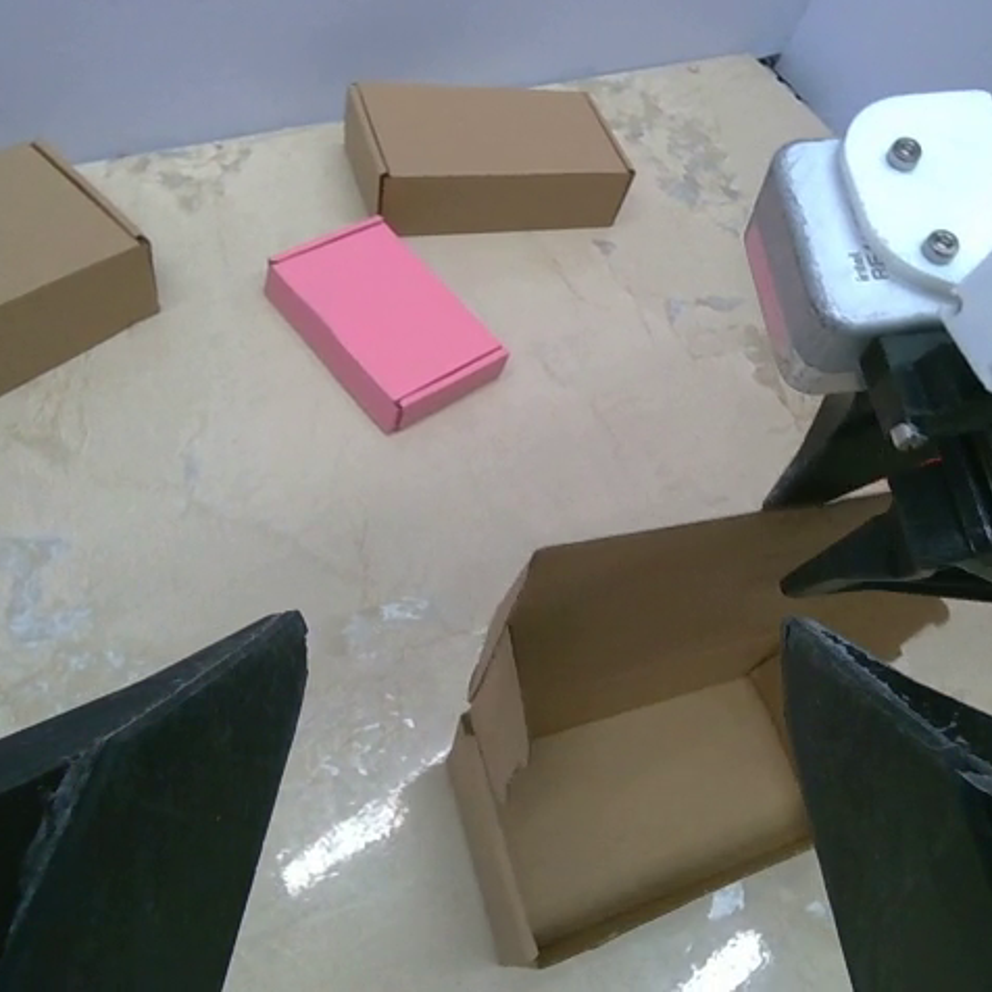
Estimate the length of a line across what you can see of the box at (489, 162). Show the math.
Actual span ≈ 10.2 cm
Opposite edges: (489, 88), (489, 230)
Span in the image = 230 - 88 = 142 px
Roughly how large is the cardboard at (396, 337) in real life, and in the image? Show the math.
Actual span ≈ 13.1 cm
Opposite edges: (312, 242), (453, 401)
Span in the image = √((453 - 312)² + (401 - 242)²) = 213 px
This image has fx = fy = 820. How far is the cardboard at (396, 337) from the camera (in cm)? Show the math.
Distance = focal length × actual span / span in the image = 820 × 13.1 / 213 = 50.4 cm
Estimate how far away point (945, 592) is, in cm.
25.3
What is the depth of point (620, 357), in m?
0.550
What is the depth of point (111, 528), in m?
0.391
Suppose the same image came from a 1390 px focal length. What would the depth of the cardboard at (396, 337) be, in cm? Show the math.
Distance = focal length × actual span / span in the image = 1390 × 13.1 / 213 = 85.5 cm
